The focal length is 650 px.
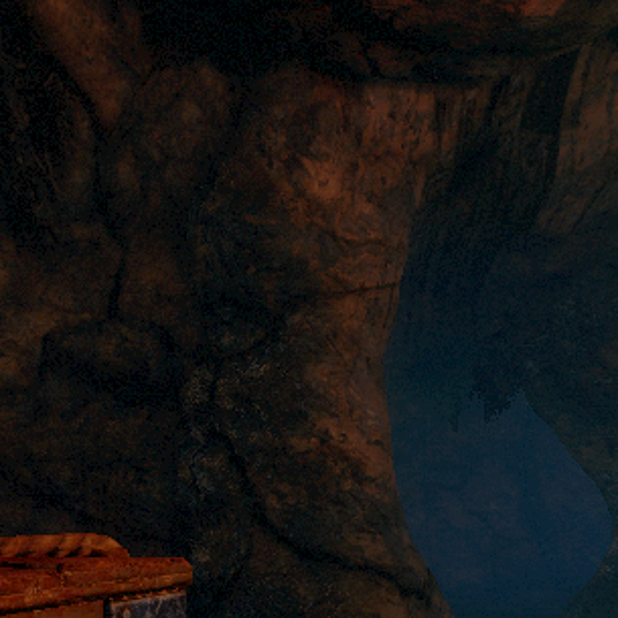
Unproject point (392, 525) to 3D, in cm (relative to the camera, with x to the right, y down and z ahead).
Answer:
(60, 161, 481)

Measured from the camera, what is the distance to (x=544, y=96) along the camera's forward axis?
19.5ft

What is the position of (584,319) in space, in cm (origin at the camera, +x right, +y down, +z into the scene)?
(340, 23, 923)

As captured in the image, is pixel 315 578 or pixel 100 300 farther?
pixel 100 300

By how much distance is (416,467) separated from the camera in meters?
15.0

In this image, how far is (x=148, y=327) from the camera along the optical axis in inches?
205

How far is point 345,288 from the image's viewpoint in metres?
5.12

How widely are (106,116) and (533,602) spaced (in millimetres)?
12440

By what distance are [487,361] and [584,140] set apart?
5.36 metres

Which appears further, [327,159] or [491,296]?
[491,296]

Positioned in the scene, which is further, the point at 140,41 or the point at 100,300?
the point at 100,300

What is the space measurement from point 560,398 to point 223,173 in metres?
6.99

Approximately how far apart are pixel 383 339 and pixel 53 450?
278 cm

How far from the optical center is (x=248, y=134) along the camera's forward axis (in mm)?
5118

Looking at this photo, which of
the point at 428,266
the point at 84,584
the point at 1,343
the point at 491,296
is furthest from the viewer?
the point at 491,296

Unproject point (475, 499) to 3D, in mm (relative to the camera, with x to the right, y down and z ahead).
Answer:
(3655, 4372, 15144)

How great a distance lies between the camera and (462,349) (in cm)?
1401

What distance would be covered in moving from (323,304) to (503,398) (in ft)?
20.5

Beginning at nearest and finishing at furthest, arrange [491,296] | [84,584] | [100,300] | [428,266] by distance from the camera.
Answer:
[84,584] < [100,300] < [428,266] < [491,296]

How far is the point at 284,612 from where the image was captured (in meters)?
4.43

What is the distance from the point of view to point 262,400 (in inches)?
194

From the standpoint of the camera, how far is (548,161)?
630 centimetres

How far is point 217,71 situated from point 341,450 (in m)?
2.89
